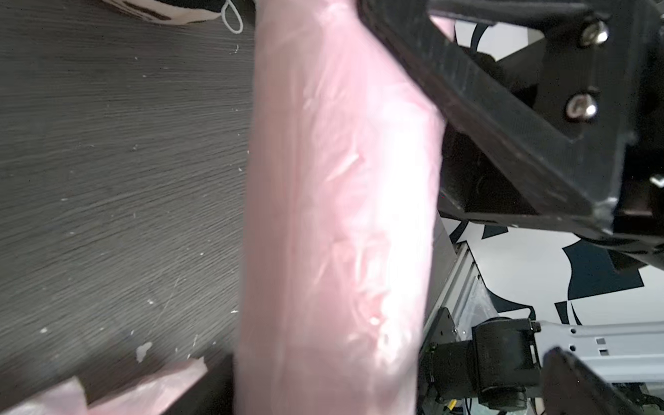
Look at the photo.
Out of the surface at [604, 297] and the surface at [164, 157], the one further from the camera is the surface at [604, 297].
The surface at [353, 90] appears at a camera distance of 7.4 cm.
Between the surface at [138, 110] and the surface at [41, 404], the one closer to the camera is the surface at [41, 404].
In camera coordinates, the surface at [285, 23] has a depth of 7.4 cm.
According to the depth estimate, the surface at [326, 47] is 7.3 cm from the camera.
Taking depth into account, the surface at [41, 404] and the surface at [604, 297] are 79.5 cm apart.
